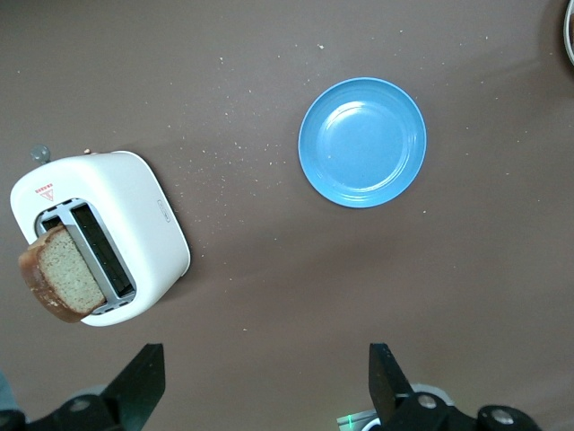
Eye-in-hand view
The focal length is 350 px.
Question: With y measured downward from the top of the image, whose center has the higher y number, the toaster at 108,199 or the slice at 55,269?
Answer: The slice.

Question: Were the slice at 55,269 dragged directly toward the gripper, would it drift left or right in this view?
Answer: Right.

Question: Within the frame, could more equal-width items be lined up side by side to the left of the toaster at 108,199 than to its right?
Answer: No.

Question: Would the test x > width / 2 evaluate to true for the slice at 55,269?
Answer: No.

